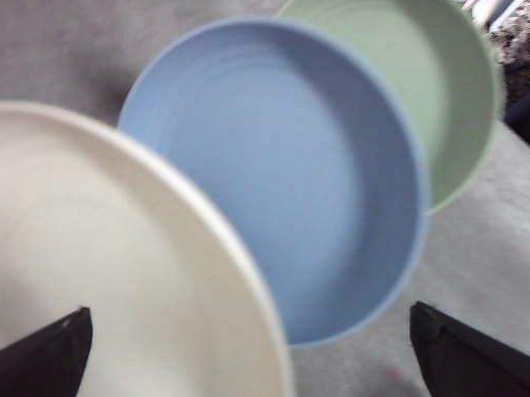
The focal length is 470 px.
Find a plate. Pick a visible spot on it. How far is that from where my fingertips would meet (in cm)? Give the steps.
Where the fingertips would meet: at (252, 320), depth ≈ 13.3 cm
Plate: at (287, 131), depth ≈ 28.7 cm
Ahead = object depth - fingertip depth = 28.7 - 13.3 = 15.4 cm
Right of the fingertips ≈ 2.2 cm
Down from the fingertips ≈ -8.4 cm
Distance = √(ahead² + right² + down²) = √(15.4² + 2.2² + (-8.4)²) = 17.7 cm
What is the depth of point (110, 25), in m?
0.47
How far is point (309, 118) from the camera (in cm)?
27.9
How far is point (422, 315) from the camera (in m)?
0.13
